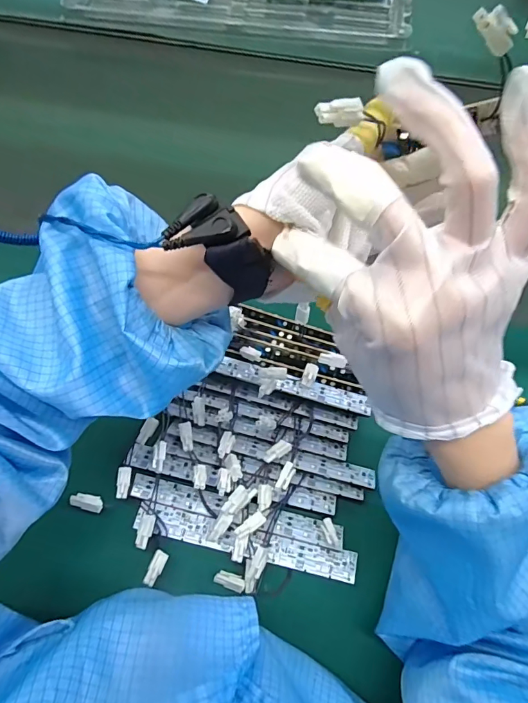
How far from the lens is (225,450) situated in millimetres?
349

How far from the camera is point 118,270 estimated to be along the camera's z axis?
0.215 metres

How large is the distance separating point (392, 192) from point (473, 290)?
49 millimetres

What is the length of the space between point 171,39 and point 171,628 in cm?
81.2

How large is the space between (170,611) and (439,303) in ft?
0.750

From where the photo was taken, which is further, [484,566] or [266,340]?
[266,340]

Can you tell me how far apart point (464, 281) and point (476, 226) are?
21 mm

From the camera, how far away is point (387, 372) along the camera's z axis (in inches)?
7.35

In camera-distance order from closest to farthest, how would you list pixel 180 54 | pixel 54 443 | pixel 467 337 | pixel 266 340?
pixel 467 337 → pixel 54 443 → pixel 266 340 → pixel 180 54

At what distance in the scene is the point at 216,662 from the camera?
0.771ft

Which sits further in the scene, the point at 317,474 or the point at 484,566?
the point at 317,474

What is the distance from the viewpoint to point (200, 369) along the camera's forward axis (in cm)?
24.5

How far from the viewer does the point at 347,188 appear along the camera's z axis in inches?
6.63

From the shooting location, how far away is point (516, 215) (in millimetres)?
173

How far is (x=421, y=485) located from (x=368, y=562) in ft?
0.531

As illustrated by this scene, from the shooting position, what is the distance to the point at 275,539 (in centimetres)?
37.3

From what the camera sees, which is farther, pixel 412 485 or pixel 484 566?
pixel 412 485

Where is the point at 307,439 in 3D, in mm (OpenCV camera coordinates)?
(40, 82, 402)

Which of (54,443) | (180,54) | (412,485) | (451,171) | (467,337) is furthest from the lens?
(180,54)

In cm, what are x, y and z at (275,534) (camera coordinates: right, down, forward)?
(1.0, 15.8, 37.0)

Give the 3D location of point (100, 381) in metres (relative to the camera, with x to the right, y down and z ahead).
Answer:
(-0.088, 0.016, 0.233)

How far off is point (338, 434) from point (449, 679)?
7.44 inches

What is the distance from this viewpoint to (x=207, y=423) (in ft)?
1.321
